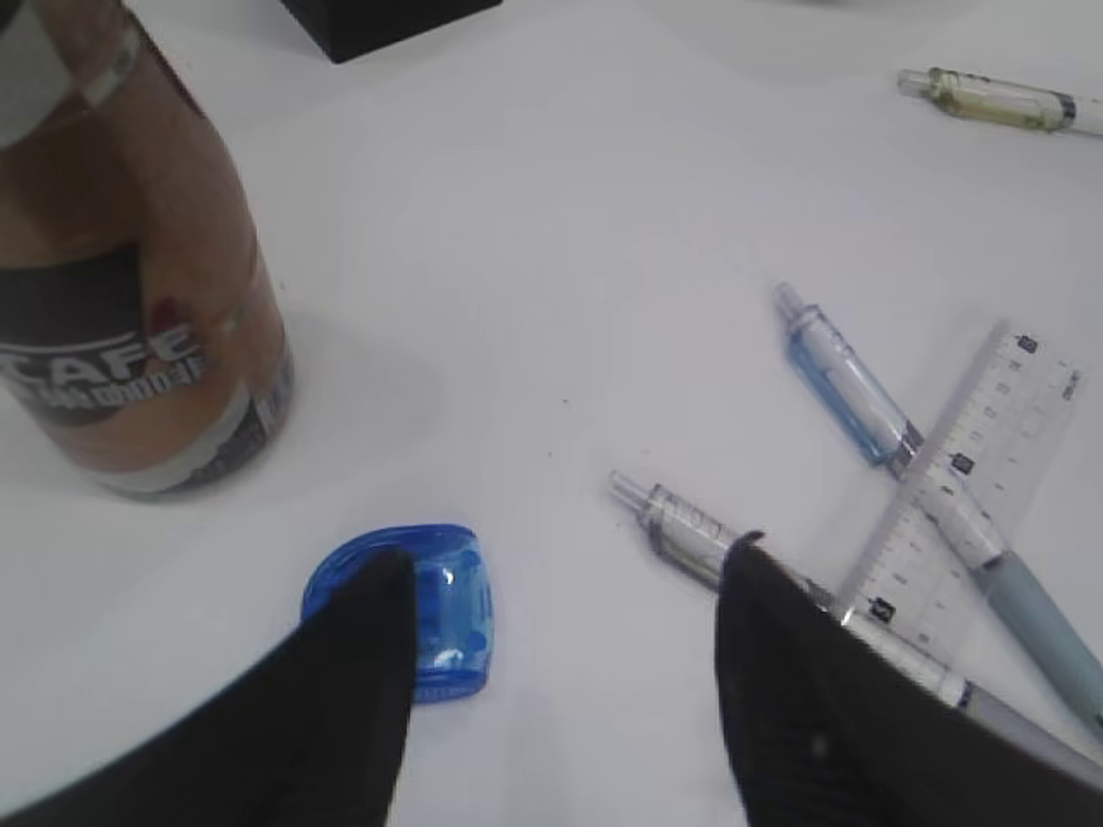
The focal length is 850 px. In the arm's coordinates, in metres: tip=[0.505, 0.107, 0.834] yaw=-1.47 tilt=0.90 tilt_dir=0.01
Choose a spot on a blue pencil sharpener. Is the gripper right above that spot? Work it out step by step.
Blue pencil sharpener: pixel (454, 586)
Going straight down, the gripper lands at: (521, 710)
Error right in the picture: about -0.017 m
Error up in the picture: about 0.023 m
Picture right, in the arm's axes = (cos(yaw), sin(yaw)) = (cos(-1.47), sin(-1.47)) = (0.101, -0.995)
Picture up, in the arm's axes = (-sin(yaw), cos(yaw)) = (0.995, 0.101)
Move = error right * picture right + error up * picture up = -0.017 * (0.101, -0.995) + 0.023 * (0.995, 0.101) = (0.021, 0.019) m
New position = tip + move = (0.505, 0.107) + (0.021, 0.019) = (0.526, 0.126) m
Distance to move = sqrt(0.021^2 + 0.019^2) = 0.028 m
Lined up (within 0.02 m)? 0.028 >= 0.02, so no
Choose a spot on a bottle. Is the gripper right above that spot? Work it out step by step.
Bottle: pixel (147, 357)
Going straight down, the gripper lands at: (521, 710)
Error right in the picture: about -0.076 m
Error up in the picture: about 0.050 m
Picture right, in the arm's axes = (cos(yaw), sin(yaw)) = (cos(-1.47), sin(-1.47)) = (0.101, -0.995)
Picture up, in the arm's axes = (-sin(yaw), cos(yaw)) = (0.995, 0.101)
Move = error right * picture right + error up * picture up = -0.076 * (0.101, -0.995) + 0.050 * (0.995, 0.101) = (0.042, 0.081) m
New position = tip + move = (0.505, 0.107) + (0.042, 0.081) = (0.547, 0.188) m
Distance to move = sqrt(0.042^2 + 0.081^2) = 0.091 m
Lined up (within 0.02 m)? 0.091 >= 0.02, so no
